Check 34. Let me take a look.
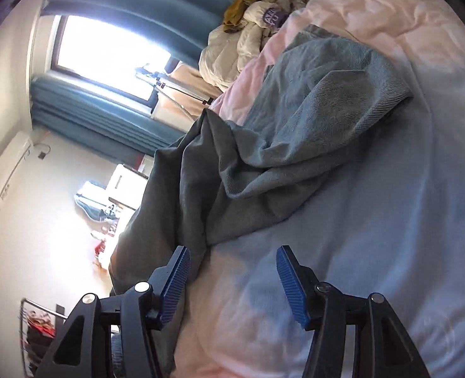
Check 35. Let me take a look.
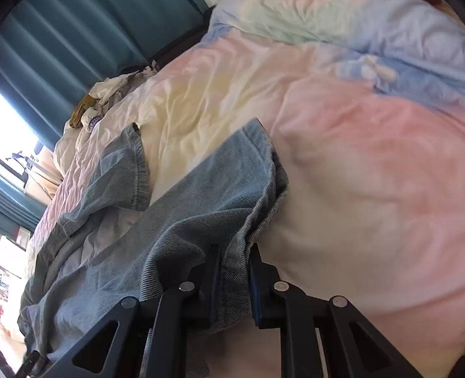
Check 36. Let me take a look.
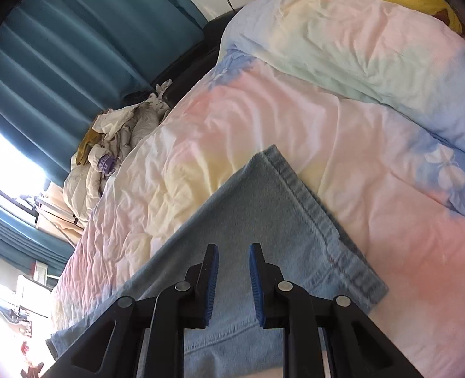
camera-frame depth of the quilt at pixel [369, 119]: 8 inches
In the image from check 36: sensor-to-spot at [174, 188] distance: 13 inches
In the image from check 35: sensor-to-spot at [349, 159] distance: 5 inches
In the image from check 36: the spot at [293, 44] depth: 10 inches
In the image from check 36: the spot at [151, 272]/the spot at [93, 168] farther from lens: The spot at [93, 168]
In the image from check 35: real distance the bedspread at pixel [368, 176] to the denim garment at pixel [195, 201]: 6 inches
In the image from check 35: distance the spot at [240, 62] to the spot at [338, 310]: 15 inches
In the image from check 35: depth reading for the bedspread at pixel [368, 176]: 4 inches
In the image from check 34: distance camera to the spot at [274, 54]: 10 inches
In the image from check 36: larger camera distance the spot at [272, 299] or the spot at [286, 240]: The spot at [286, 240]
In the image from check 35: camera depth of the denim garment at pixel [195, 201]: 7 inches
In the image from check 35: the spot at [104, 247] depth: 10 inches
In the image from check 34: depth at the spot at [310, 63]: 5 inches
